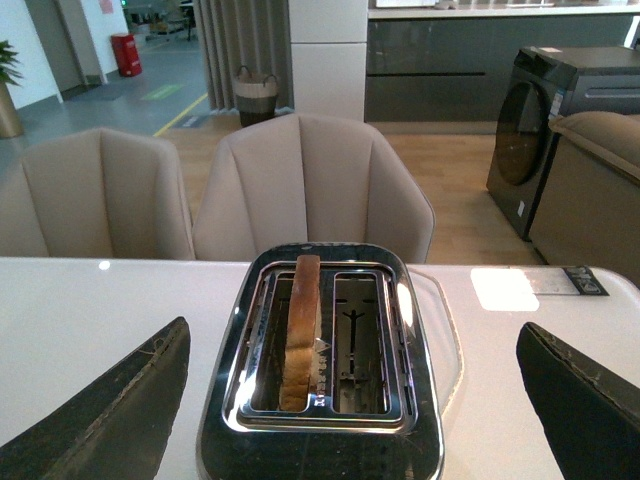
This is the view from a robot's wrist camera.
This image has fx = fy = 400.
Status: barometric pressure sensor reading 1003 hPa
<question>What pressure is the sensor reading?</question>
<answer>1003 hPa</answer>
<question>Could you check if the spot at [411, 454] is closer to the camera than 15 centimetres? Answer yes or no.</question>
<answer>No.</answer>
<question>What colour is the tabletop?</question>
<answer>White</answer>
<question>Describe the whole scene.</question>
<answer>A shiny toaster with a slice of bread in one slot sits on a white table, with dark gripper fingers at either side of the view. Beige chairs stand behind the table. Further back are a basket, cabinets, a dark washing machine and a wooden floor.</answer>
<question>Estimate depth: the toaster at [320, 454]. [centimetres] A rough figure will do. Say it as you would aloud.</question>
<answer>Twenty-two centimetres.</answer>
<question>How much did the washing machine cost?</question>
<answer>The photo can't show that</answer>
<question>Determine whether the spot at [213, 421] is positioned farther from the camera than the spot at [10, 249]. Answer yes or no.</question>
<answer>No.</answer>
